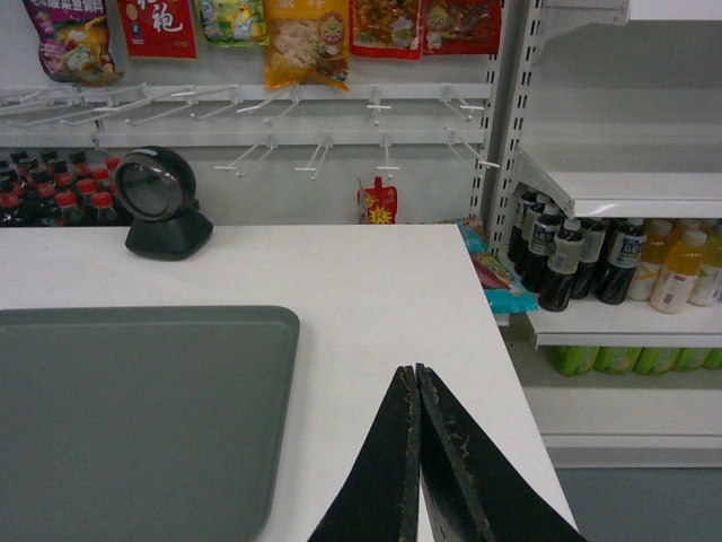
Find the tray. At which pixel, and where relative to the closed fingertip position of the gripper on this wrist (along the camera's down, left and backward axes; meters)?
(124, 417), offset (0.092, 0.210, -0.272)

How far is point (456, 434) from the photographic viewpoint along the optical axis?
0.255ft

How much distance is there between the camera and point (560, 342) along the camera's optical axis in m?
0.966

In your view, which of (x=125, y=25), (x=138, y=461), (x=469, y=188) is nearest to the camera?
(x=138, y=461)

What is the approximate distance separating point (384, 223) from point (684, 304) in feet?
2.264

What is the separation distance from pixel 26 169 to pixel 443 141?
36.36 inches

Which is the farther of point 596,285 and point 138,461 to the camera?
point 596,285

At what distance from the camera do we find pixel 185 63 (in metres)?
0.948

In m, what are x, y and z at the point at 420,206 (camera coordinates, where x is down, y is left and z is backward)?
(-0.184, -0.130, -1.143)

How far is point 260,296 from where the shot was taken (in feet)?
1.711

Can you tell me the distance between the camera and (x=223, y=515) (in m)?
0.303

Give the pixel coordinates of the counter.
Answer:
(372, 294)

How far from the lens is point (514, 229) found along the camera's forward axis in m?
1.146

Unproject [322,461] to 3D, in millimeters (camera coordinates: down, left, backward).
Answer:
(138, 35, -342)

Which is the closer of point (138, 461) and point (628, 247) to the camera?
point (138, 461)

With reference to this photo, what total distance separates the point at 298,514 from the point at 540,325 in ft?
2.564

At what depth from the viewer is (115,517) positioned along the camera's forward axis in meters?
0.304

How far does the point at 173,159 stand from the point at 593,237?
81.0 centimetres

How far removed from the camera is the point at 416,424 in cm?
8.2
